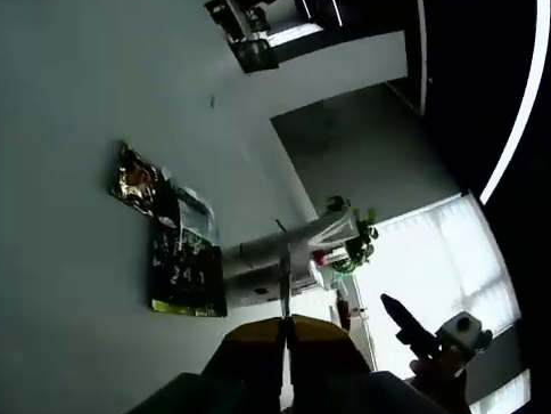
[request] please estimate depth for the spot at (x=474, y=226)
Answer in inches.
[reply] roughly 84.8 inches
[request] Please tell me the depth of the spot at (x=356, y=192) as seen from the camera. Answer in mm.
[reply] roughly 2899 millimetres
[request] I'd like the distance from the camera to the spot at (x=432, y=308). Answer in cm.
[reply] roughly 198.0 centimetres
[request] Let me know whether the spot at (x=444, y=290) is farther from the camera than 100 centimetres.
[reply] yes
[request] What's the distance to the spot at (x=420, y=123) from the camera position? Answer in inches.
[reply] roughly 119.0 inches
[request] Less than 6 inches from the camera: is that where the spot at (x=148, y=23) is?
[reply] no
